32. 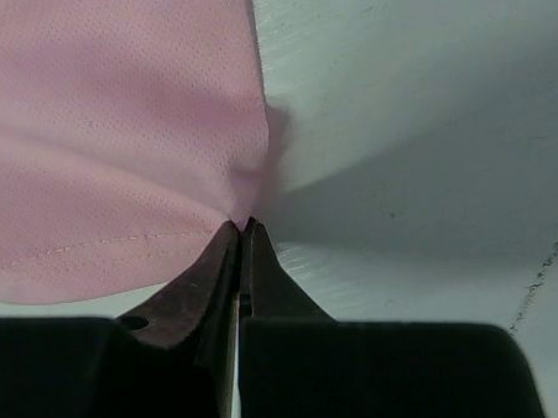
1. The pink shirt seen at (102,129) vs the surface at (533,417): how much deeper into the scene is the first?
My estimate is 10.8 cm.
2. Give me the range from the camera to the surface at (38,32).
That's 13.1 cm.
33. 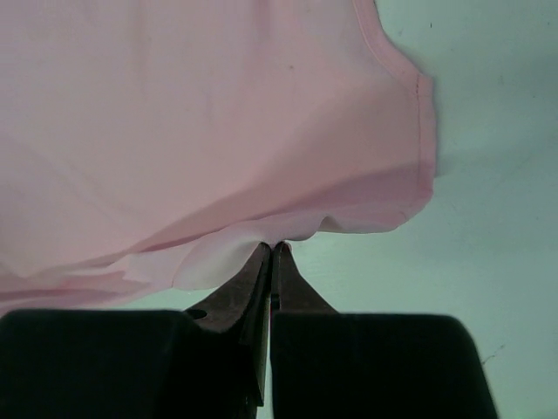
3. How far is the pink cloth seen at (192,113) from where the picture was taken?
It's 28.3 cm away.
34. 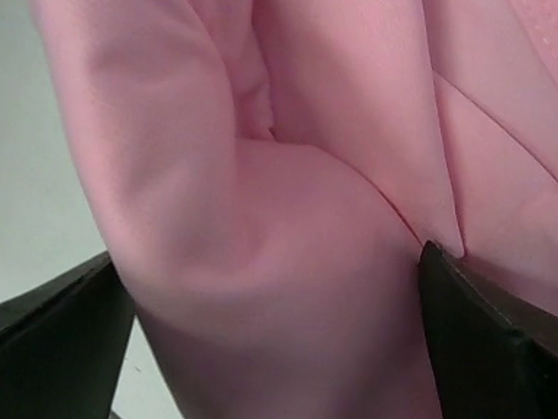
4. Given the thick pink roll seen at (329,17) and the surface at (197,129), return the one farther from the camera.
The thick pink roll seen at (329,17).
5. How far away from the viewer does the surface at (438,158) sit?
Roughly 13.4 cm.
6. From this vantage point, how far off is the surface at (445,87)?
It's about 13.4 cm away.
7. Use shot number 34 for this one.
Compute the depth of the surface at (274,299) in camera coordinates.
I'd say 11.9 cm.
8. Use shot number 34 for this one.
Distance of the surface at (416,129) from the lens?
Roughly 13.2 cm.
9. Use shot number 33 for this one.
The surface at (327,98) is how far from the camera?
I'd estimate 25.6 cm.
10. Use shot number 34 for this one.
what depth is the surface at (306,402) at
Approximately 12.8 cm.
